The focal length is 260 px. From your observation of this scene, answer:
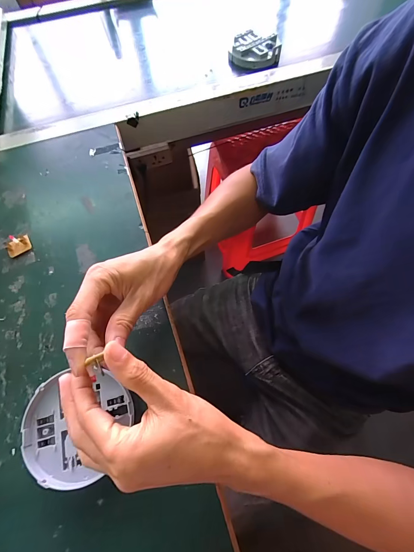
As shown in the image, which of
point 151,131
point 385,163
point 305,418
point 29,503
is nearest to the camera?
point 385,163

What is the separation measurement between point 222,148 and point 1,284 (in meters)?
0.72

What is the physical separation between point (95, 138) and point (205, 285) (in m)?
0.80

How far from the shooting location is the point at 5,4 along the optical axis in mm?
1496

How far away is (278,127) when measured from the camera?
854 mm

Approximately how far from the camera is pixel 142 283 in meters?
0.25

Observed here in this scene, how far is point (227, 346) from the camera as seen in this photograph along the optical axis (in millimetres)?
519

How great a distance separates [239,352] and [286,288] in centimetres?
15.3

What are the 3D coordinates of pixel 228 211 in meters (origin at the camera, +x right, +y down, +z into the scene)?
(0.029, -0.086, 0.352)

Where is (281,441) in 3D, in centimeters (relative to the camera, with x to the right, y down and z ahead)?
(12.7, 28.4, 45.1)

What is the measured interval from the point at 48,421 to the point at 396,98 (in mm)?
426

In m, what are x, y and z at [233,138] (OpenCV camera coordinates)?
(0.084, -0.436, 0.836)

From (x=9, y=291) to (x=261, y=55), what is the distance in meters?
0.60

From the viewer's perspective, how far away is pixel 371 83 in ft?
0.68

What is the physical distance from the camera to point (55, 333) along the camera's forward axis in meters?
0.32

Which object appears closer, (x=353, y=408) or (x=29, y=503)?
(x=29, y=503)

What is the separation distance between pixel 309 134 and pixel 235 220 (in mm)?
136

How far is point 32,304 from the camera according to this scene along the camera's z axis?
0.34 meters

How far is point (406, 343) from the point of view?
0.24 m

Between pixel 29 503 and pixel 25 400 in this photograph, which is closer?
pixel 29 503

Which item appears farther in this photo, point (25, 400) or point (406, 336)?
point (25, 400)

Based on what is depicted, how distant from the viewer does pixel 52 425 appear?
0.894 ft

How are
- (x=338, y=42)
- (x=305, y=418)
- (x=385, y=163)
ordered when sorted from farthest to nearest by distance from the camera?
(x=338, y=42), (x=305, y=418), (x=385, y=163)
